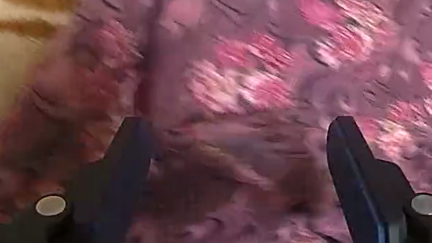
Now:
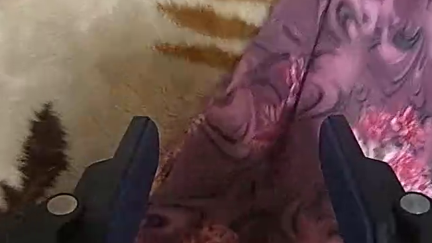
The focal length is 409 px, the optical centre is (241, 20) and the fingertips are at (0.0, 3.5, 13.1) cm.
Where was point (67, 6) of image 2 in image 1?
out of view
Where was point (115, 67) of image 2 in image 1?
out of view
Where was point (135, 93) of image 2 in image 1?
out of view
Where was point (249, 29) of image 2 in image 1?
[71, 1]
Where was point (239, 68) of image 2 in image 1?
[61, 36]
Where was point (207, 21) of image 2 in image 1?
out of view
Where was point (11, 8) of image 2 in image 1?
out of view
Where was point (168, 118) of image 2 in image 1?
out of view
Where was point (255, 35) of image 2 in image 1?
[77, 6]
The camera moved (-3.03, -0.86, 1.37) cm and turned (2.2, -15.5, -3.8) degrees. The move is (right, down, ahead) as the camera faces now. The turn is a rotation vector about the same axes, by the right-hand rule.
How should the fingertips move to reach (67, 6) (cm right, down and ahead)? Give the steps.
Same point in image 1: out of view, so can't triangulate
Depth ≈ 14.9 cm
Right of the camera ≈ -6.8 cm
Down from the camera ≈ -0.5 cm
Offset = (right, down, depth) − fingertips = (-6.8, -0.5, 14.9) − (0.0, 3.5, 13.1) = (-6.8, -4.0, 1.8) cm
Is that point where the fingertips would close? no
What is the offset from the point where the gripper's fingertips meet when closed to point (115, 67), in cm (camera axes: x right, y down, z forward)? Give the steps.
Same point in image 1: out of view, so can't triangulate
Depth ≈ 15.0 cm
Right of the camera ≈ -4.8 cm
Down from the camera ≈ 1.8 cm
Offset = (right, down, depth) − fingertips = (-4.8, 1.8, 15.0) − (0.0, 3.5, 13.1) = (-4.8, -1.7, 1.9) cm
Is that point where the fingertips would close? no
